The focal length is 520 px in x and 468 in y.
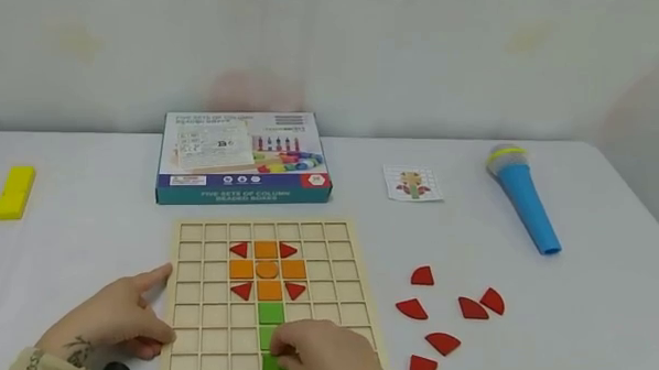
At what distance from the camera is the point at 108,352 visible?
1.593ft

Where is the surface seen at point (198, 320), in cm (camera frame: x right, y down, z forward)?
(-13.8, 15.8, 54.3)

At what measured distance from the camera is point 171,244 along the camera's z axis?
0.605m

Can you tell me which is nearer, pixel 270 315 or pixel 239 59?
pixel 270 315

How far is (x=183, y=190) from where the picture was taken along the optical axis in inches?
25.56

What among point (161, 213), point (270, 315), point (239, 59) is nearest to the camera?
point (270, 315)

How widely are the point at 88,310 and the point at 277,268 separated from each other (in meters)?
0.223

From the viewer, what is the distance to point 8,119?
740 mm

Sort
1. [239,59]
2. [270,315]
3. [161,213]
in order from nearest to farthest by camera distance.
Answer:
1. [270,315]
2. [161,213]
3. [239,59]

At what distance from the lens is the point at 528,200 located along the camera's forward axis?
72.8 cm

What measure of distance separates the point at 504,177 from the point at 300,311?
1.191ft

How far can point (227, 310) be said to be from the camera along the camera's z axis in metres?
0.561

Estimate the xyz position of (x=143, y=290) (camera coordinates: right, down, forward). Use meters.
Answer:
(-0.195, 0.125, 0.532)

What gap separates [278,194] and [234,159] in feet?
0.266

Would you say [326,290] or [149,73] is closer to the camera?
[326,290]

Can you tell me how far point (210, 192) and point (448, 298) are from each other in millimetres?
310

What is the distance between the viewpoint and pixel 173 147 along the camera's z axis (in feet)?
2.258

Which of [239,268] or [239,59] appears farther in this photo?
[239,59]

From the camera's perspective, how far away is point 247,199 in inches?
26.28

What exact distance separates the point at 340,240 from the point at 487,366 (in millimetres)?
204

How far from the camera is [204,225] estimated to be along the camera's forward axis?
634 mm

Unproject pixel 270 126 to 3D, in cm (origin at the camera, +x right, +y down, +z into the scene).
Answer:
(-8.7, -9.5, 75.4)

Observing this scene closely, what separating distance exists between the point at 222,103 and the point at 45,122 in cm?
28.8
